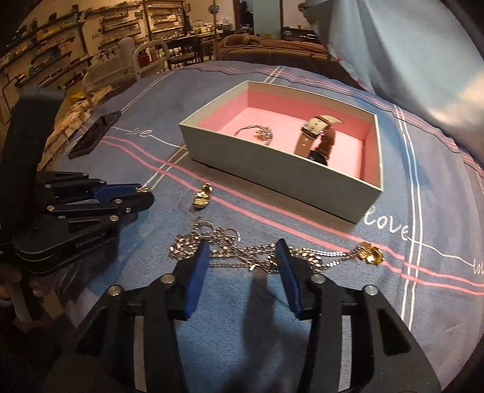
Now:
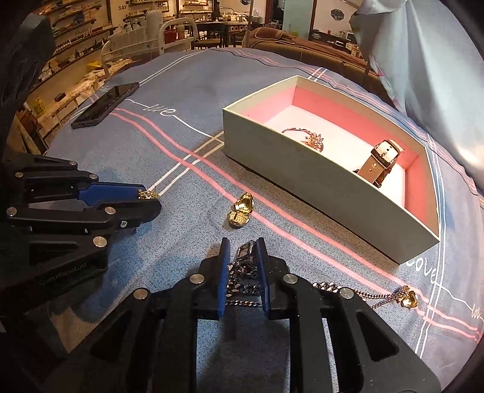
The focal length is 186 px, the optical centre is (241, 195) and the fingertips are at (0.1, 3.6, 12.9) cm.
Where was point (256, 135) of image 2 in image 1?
[209, 139]
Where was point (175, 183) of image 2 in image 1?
[155, 187]
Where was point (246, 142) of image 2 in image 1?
[200, 146]
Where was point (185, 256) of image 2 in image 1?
[163, 235]
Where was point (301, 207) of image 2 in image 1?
[252, 187]
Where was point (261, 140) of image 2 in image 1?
[213, 143]
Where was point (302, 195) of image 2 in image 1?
[250, 177]
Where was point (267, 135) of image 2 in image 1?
[217, 138]
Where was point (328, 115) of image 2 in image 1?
[283, 109]
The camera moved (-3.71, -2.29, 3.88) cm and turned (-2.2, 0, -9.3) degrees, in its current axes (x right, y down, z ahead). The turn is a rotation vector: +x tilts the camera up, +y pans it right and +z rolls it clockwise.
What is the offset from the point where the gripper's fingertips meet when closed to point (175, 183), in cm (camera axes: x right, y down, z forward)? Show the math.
Match in image 1: (155, 187)
Lens distortion: too large to triangulate
Depth ≈ 15.4 cm
Right of the camera ≈ -5.7 cm
Down from the camera ≈ -1.0 cm
Offset = (right, down, depth) − fingertips = (-5.7, -1.0, 15.4) − (0.1, 3.6, 12.9) = (-5.8, -4.6, 2.5) cm
Between the fingers? no
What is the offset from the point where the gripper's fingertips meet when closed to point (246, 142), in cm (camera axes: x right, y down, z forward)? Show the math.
Match in image 1: (200, 146)
Lens distortion: small
Corrected for the turn = (200, 146) rotated by (2.2, 0, 9.3) degrees = (209, 132)
Disparity in x = 209 − 246 = -37 px
Pixels from centre = 209 − 241 = -32 px
Depth = (focal length × move right − pixels from centre × move ahead) / disparity = (186 × (-3.71) − (-32) × 3.88) / (-37) = (-690.06 − (-124.16)) / (-37) = -565.9 / (-37) = 15.3 cm
Right of the camera = (x − centre x) × depth / focal length = (246 − 241) × 15.3 / 186 = 0.4 cm
Down from the camera = (y − centre y) × depth / focal length = (142 − 195) × 15.3 / 186 = -4.4 cm
Offset = (right, down, depth) − fingertips = (0.4, -4.4, 15.3) − (0.1, 3.6, 12.9) = (0.3, -8.0, 2.4) cm
Between the fingers? no
